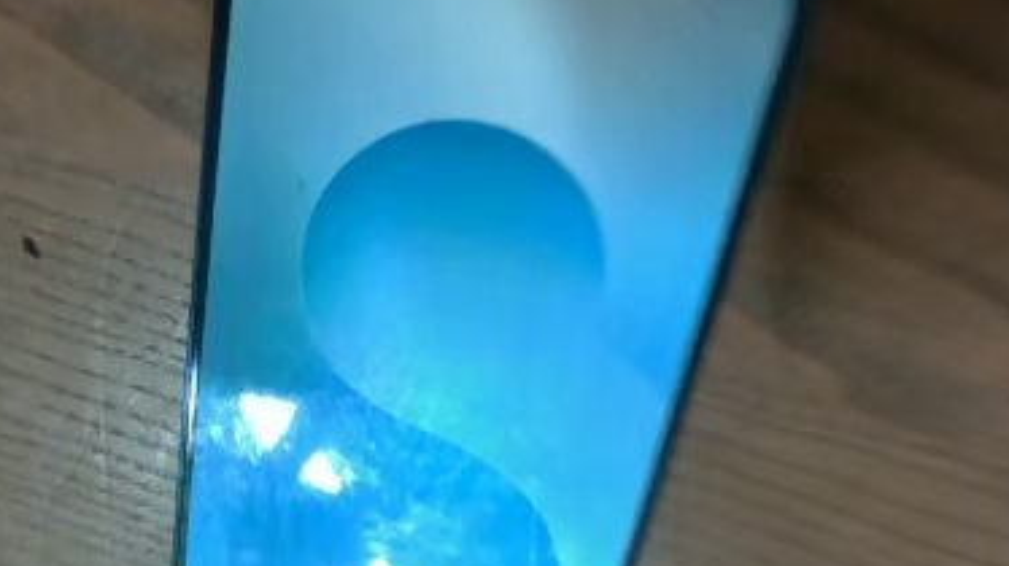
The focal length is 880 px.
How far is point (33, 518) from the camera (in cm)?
15.7
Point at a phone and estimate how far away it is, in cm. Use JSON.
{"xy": [497, 76], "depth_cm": 11.3}
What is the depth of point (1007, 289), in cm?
12.7
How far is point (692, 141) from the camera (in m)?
0.115
